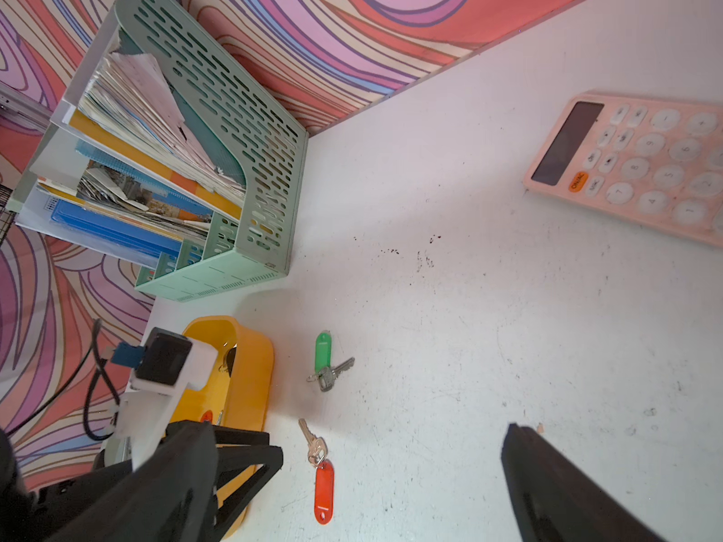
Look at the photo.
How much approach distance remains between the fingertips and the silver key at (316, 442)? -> 6.1 inches
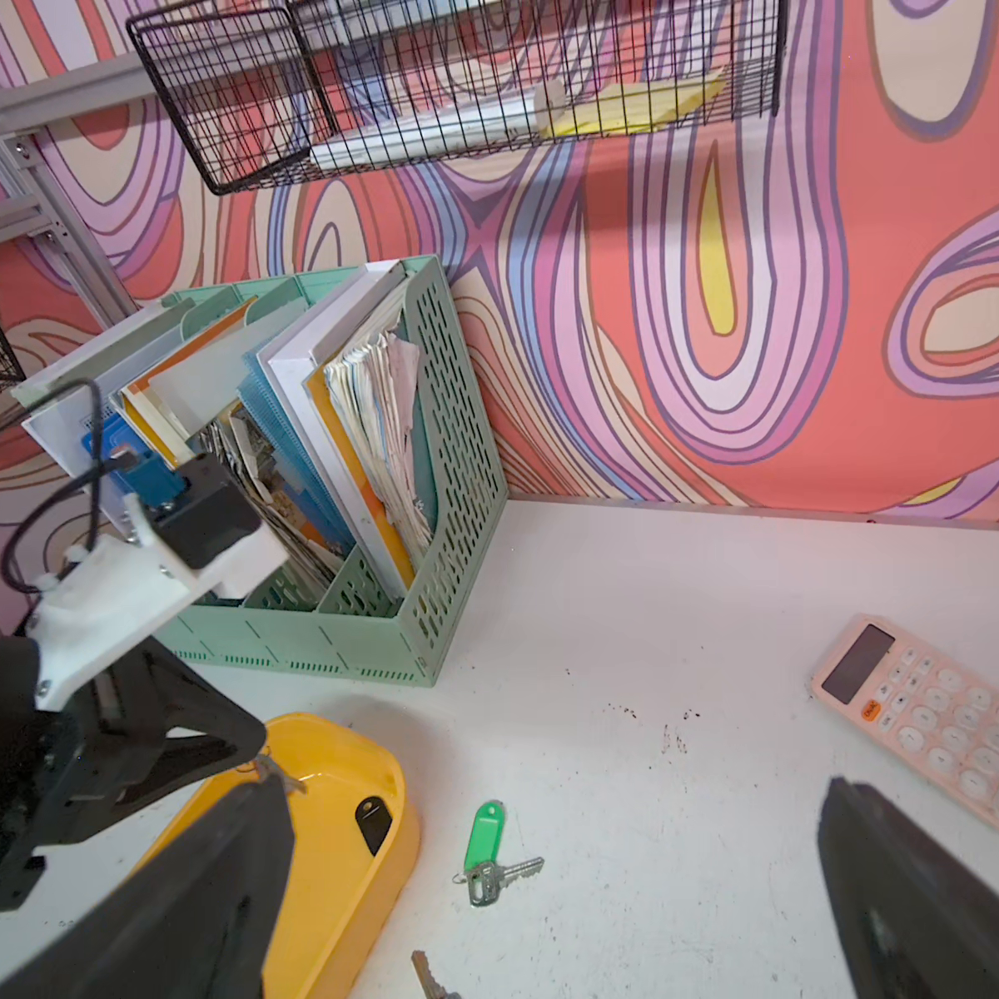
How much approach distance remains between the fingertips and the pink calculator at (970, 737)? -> 8.5 inches
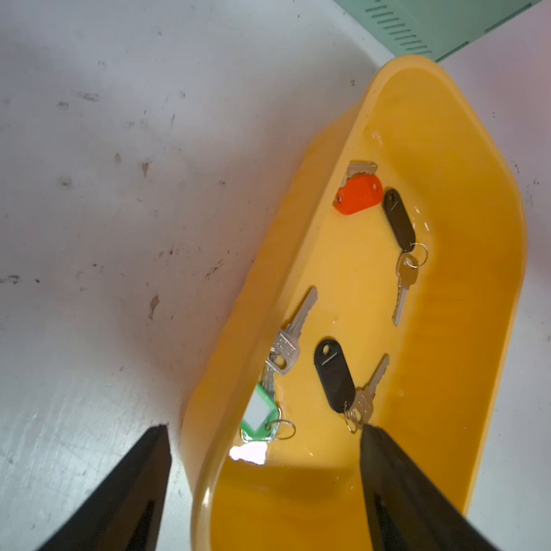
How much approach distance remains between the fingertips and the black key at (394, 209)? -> 6.4 inches
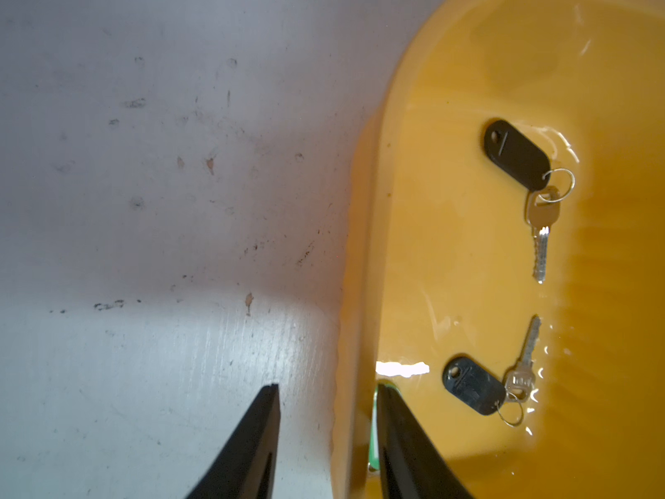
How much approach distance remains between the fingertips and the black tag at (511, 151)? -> 3.4 inches
